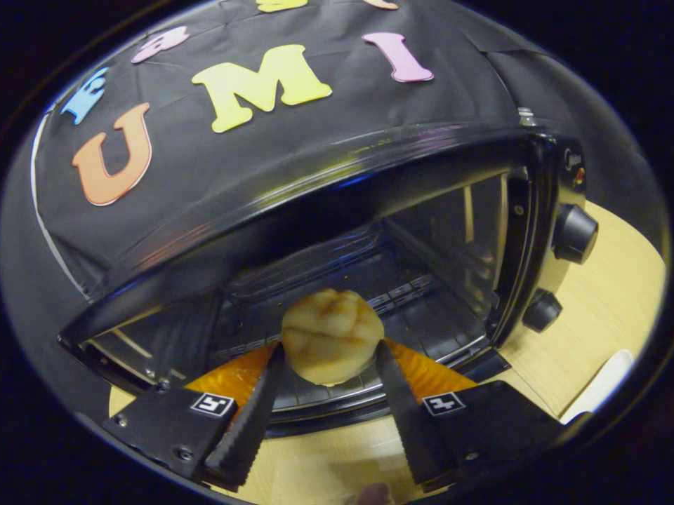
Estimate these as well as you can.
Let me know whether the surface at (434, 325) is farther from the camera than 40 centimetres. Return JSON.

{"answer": false}

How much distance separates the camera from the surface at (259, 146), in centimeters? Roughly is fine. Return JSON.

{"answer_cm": 50}

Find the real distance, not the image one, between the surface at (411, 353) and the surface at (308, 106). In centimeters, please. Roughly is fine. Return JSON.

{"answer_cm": 65}

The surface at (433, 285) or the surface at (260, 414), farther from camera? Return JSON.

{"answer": "surface at (433, 285)"}

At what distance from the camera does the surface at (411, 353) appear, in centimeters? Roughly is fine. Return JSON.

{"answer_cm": 11}

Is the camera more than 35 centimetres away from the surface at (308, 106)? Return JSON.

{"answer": true}

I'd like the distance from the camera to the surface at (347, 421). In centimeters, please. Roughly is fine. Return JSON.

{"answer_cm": 13}

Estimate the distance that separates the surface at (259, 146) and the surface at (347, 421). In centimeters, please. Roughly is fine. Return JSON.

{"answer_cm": 63}

